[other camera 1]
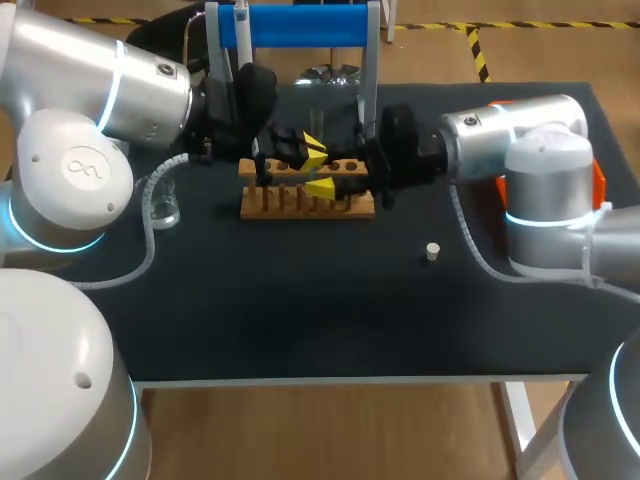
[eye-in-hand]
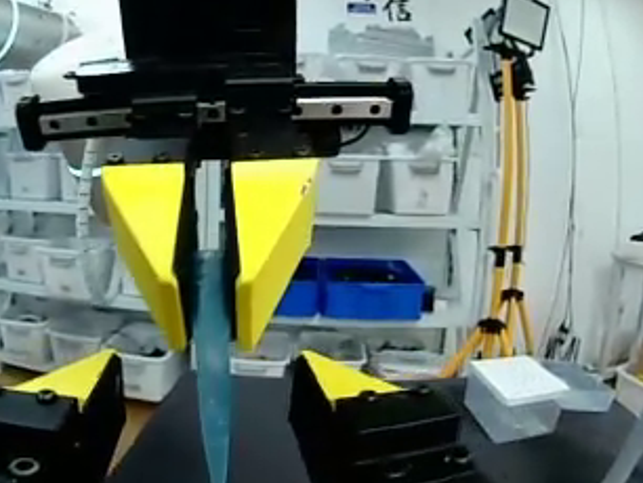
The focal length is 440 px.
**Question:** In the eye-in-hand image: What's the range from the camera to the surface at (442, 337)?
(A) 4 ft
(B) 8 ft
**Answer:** (B) 8 ft

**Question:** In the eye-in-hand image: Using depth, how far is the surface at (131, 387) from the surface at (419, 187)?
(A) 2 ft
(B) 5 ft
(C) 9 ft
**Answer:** (B) 5 ft

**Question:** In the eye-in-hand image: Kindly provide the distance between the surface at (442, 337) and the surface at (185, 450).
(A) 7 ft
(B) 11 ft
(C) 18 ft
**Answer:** (A) 7 ft

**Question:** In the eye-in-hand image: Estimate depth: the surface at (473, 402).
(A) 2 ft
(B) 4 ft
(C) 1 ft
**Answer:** (A) 2 ft

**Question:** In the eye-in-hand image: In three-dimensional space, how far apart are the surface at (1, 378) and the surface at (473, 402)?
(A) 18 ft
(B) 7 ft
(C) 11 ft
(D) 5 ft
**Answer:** (B) 7 ft

